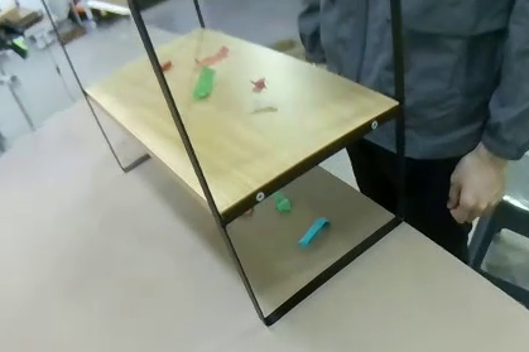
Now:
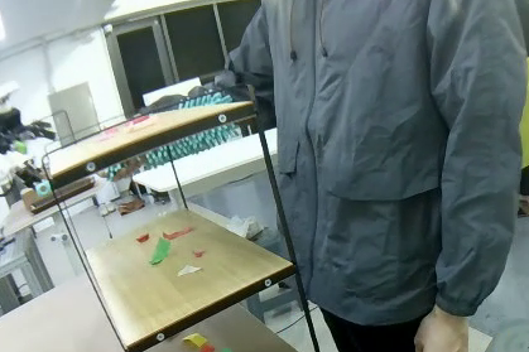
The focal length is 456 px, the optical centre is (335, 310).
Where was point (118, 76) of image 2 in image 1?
out of view
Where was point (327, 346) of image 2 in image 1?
hidden
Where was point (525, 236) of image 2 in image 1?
hidden
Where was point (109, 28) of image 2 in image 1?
out of view
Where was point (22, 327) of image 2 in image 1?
out of view
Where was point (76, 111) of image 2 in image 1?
out of view
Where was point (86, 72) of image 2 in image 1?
out of view
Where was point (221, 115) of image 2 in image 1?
out of view
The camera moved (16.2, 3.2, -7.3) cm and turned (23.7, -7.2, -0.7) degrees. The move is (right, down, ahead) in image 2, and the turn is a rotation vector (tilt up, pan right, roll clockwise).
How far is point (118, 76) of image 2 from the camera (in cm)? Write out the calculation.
In image 1: out of view, so can't triangulate
Depth ≈ 517.0 cm
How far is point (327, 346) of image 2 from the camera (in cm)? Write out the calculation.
In image 1: hidden, so can't triangulate
Depth ≈ 216.8 cm
